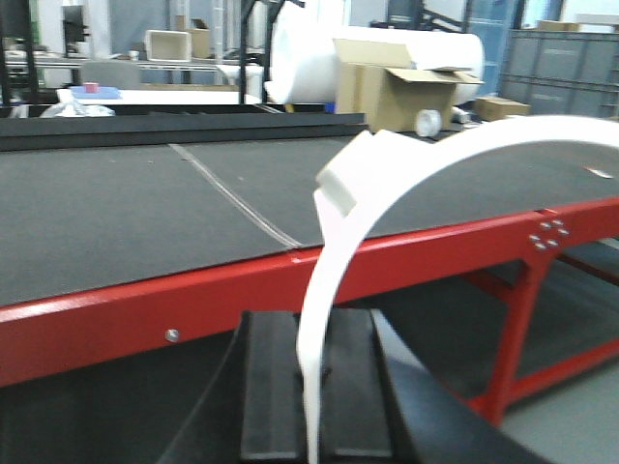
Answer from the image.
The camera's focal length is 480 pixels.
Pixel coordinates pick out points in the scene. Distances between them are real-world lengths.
the point at x=90, y=305 / the point at x=24, y=354 distance - 91 millimeters.
the point at x=133, y=177 camera depth - 1138 millimeters.
the point at x=24, y=354 depth from viewpoint - 593 millimeters.
distance the point at x=469, y=190 to the point at x=160, y=139 - 900 millimeters.
camera proximity the point at x=469, y=190 vs the point at x=160, y=139 - The point at x=469, y=190.
the point at x=592, y=233 depth value - 1126 millimeters.
the point at x=30, y=161 z-depth - 1206 millimeters.
the point at x=90, y=305 depth (from camera) - 618 millimeters.
